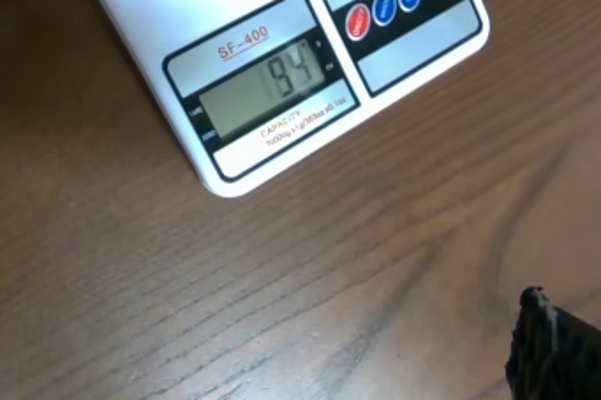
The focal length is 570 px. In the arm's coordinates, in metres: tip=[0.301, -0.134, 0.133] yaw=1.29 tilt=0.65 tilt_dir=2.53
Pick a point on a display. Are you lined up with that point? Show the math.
Display: pixel (282, 78)
Spot straight below the gripper: (161, 267)
Error right in the picture ≈ 0.044 m
Error up in the picture ≈ 0.075 m
Picture right, in the arm's axes = (cos(yaw), sin(yaw)) = (cos(1.29), sin(1.29)) = (0.277, 0.961)
Picture up, in the arm's axes = (-sin(yaw), cos(yaw)) = (-0.961, 0.277)
Move = error right * picture right + error up * picture up = 0.044 * (0.277, 0.961) + 0.075 * (-0.961, 0.277) = (-0.060, 0.063) m
New position = tip + move = (0.301, -0.134) + (-0.060, 0.063) = (0.241, -0.071) m
Distance to move = sqrt((-0.060)^2 + 0.063^2) = 0.087 m
Lined up (within 0.02 m)? 0.087 >= 0.02, so no
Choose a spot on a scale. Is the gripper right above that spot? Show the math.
Scale: pixel (289, 23)
Spot straight below the gripper: (161, 267)
Error right in the picture ≈ 0.047 m
Error up in the picture ≈ 0.097 m
Picture right, in the arm's axes = (cos(yaw), sin(yaw)) = (cos(1.29), sin(1.29)) = (0.277, 0.961)
Picture up, in the arm's axes = (-sin(yaw), cos(yaw)) = (-0.961, 0.277)
Move = error right * picture right + error up * picture up = 0.047 * (0.277, 0.961) + 0.097 * (-0.961, 0.277) = (-0.080, 0.072) m
New position = tip + move = (0.301, -0.134) + (-0.080, 0.072) = (0.221, -0.062) m
Distance to move = sqrt((-0.080)^2 + 0.072^2) = 0.108 m
Lined up (within 0.02 m)? 0.108 >= 0.02, so no
